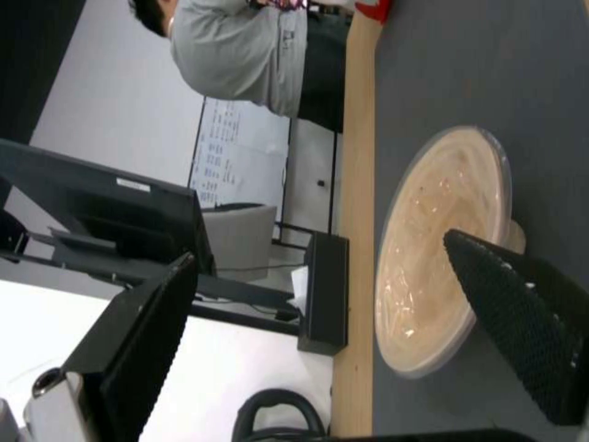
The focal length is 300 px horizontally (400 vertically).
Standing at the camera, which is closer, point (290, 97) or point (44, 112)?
point (290, 97)

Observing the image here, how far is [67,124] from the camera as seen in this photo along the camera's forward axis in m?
3.03

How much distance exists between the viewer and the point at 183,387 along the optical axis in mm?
689

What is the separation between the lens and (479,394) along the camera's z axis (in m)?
0.28

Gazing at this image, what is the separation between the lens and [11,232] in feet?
3.74

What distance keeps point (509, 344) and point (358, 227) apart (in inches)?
24.59

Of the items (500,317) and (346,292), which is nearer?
(500,317)

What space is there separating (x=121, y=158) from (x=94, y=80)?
783 mm

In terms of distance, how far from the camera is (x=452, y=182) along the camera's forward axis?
28.0cm

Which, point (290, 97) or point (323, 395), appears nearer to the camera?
point (323, 395)

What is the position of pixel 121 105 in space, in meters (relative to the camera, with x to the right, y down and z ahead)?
(-1.877, -0.940, 3.184)

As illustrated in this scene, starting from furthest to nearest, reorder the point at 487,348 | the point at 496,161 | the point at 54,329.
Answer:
1. the point at 54,329
2. the point at 487,348
3. the point at 496,161

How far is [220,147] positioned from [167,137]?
56.4 centimetres

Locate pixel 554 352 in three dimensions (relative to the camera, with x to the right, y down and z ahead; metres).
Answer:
(0.062, 0.024, 0.072)

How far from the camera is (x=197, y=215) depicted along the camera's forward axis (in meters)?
0.83

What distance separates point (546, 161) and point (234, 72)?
1285mm

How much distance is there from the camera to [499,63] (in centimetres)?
30.2

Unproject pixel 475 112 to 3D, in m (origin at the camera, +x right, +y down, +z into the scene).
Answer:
(0.198, -0.092, 0.330)

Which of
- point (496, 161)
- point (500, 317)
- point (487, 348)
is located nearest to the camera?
point (500, 317)

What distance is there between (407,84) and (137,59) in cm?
365.7

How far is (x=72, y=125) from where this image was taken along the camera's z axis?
119.85 inches

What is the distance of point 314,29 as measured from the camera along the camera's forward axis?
4.335ft

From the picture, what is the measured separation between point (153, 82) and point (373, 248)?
11.345 feet
